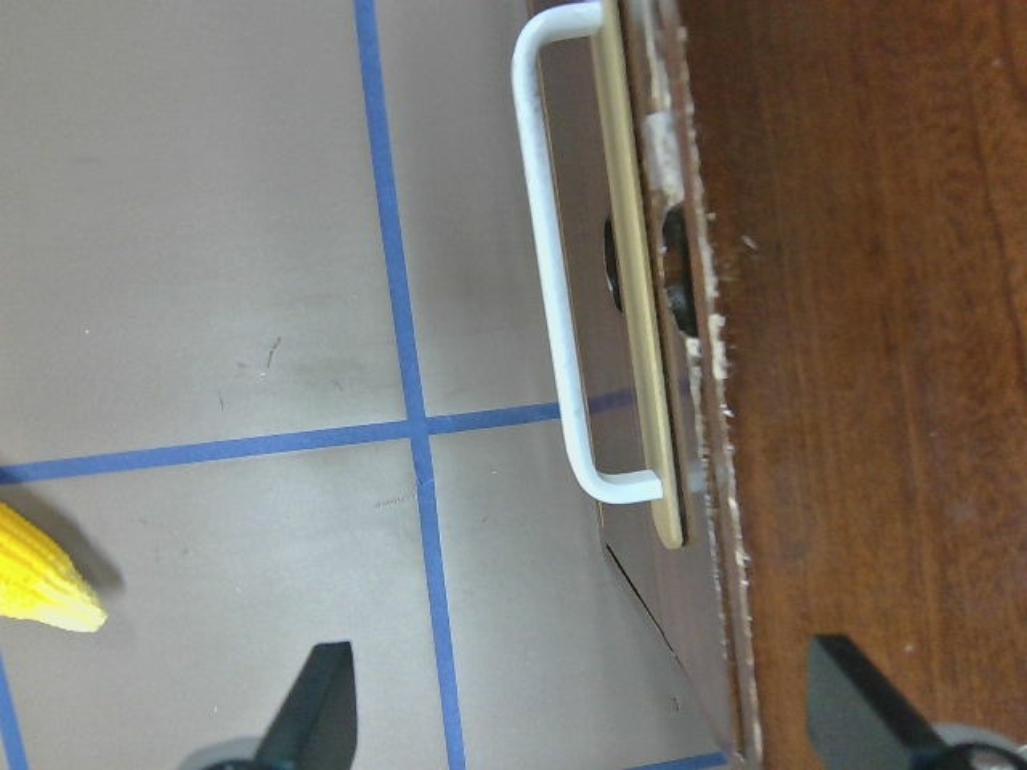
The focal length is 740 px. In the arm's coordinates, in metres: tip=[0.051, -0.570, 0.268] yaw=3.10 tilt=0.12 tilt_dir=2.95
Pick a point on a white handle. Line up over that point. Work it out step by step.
White handle: pixel (612, 488)
Going straight down, the gripper lands at: (489, 431)
Gap right in the image ≈ 0.033 m
Gap up in the image ≈ 0.008 m (measured parallel to the ground, though from here the point appears below the landing spot)
Image right, in the arm's axes = (cos(yaw), sin(yaw)) = (cos(3.10), sin(3.10)) = (-0.999, 0.042)
Image up, in the arm's axes = (-sin(yaw), cos(yaw)) = (-0.042, -0.999)
Move = gap right · image right + gap up · image up = 0.033 · (-0.999, 0.042) + 0.008 · (-0.042, -0.999) = (-0.033, -0.007) m
Target = tip + move = (0.051, -0.570) + (-0.033, -0.007) = (0.018, -0.577) m
Length of the move = √((-0.033)² + (-0.007)²) = 0.034 m
Lined up to begin with (within 0.02 m)? 0.034 ≥ 0.02, so no
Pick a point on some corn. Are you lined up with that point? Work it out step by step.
Corn: pixel (44, 589)
Going straight down, the gripper lands at: (489, 431)
Gap right in the image ≈ -0.224 m
Gap up in the image ≈ -0.062 m
Image right, in the arm's axes = (cos(yaw), sin(yaw)) = (cos(3.10), sin(3.10)) = (-0.999, 0.042)
Image up, in the arm's axes = (-sin(yaw), cos(yaw)) = (-0.042, -0.999)
Move = gap right · image right + gap up · image up = -0.224 · (-0.999, 0.042) + (-0.062) · (-0.042, -0.999) = (0.226, 0.053) m
Target = tip + move = (0.051, -0.570) + (0.226, 0.053) = (0.277, -0.517) m
Length of the move = √(0.226² + 0.053²) = 0.232 m
Lined up (within 0.02 m)? 0.232 ≥ 0.02, so no
